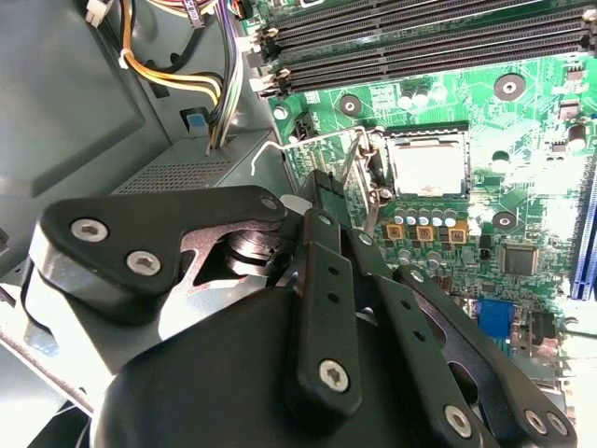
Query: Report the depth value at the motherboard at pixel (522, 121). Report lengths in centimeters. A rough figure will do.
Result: 16 cm
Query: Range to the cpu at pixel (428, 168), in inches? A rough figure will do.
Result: 8 in
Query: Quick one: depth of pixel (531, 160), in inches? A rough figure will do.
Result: 7 in
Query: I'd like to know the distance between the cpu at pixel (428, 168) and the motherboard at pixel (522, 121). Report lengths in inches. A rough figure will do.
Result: 2 in
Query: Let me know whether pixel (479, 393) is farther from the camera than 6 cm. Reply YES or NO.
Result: YES
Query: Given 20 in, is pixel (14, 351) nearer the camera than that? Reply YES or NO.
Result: YES
